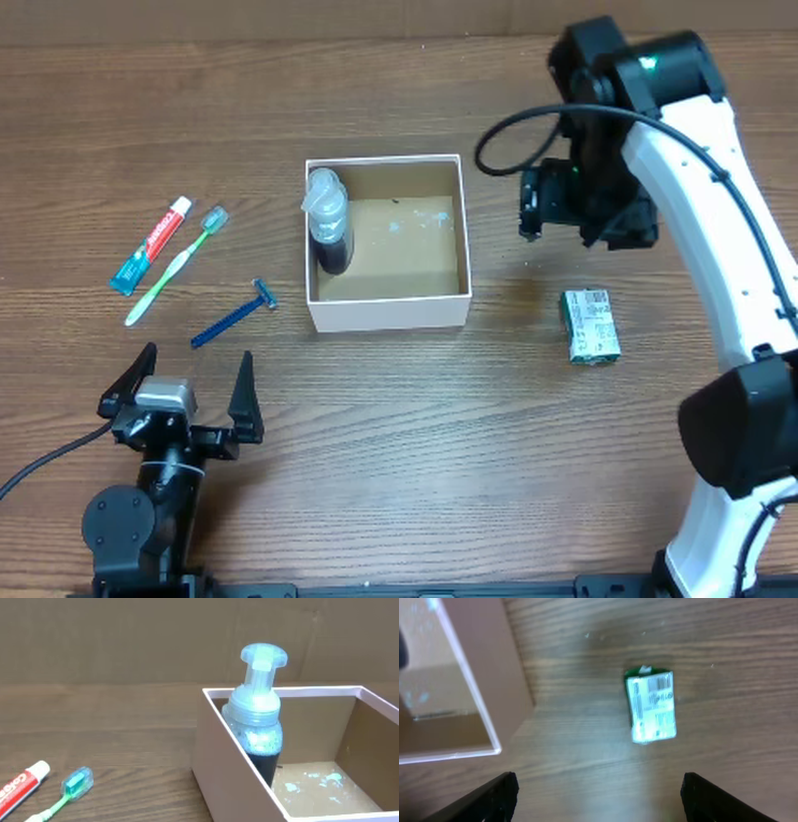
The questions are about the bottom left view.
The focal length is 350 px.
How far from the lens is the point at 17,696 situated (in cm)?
52.0

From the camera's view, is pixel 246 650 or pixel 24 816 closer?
pixel 246 650

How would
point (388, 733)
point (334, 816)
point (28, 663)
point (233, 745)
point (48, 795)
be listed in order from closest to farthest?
1. point (334, 816)
2. point (233, 745)
3. point (48, 795)
4. point (388, 733)
5. point (28, 663)

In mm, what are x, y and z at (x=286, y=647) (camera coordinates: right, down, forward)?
(152, -112, 656)

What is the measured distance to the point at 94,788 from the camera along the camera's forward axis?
35.8 cm

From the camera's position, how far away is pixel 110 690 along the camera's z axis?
0.58m

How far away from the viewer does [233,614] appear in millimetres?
600

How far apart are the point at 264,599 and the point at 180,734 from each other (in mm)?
280

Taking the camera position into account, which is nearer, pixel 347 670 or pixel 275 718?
pixel 275 718

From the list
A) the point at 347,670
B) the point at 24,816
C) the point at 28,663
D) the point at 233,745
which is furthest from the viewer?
the point at 347,670

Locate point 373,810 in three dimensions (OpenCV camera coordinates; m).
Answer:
(0.177, 0.104, 0.386)

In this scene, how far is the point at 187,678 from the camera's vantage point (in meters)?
0.64

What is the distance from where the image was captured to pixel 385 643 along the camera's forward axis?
27.68 inches

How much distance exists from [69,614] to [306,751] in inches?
15.65

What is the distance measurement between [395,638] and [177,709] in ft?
1.44

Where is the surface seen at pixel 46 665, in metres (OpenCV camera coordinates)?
(-0.258, -0.076, 0.561)

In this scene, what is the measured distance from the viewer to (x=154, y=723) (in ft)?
1.63

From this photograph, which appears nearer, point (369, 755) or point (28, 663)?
point (369, 755)

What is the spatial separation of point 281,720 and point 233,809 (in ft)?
0.50

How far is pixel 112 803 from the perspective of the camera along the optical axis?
0.34 metres

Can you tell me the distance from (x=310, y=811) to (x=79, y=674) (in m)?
0.42

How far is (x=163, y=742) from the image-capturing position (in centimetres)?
45.3

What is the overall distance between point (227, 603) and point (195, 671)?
0.420 ft
